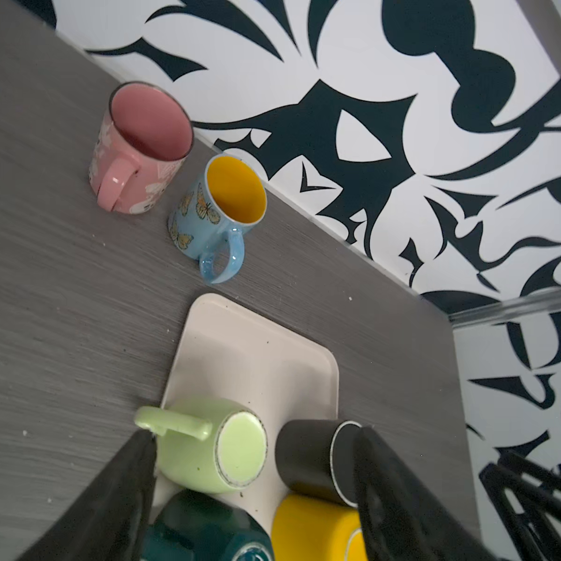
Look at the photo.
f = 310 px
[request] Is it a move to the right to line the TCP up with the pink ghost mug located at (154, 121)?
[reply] No.
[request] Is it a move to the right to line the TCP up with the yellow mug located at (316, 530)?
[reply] Yes.
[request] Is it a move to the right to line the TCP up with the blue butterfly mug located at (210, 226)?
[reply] No.
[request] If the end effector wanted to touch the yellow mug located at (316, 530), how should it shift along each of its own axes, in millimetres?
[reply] 69 right, 289 down, 116 forward
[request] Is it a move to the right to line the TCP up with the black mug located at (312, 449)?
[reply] Yes.
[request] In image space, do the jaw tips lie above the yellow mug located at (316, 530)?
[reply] Yes.
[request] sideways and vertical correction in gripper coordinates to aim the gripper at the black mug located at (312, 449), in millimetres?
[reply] 73 right, 247 down
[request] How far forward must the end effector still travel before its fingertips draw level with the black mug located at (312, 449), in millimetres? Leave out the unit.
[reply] 173
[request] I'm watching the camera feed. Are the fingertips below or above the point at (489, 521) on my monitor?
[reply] Above.
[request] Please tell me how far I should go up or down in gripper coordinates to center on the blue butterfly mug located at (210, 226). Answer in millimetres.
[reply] 32 down
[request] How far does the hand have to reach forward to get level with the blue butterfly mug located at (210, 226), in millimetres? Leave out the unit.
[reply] 277
